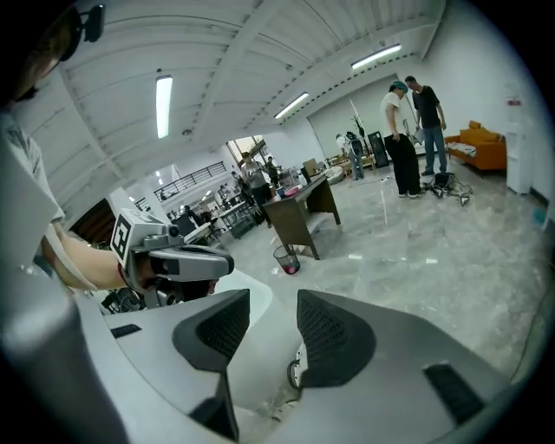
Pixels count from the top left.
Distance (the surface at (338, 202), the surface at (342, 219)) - 0.76m
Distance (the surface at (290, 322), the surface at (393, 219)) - 1.62m
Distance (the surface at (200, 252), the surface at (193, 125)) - 3.48m
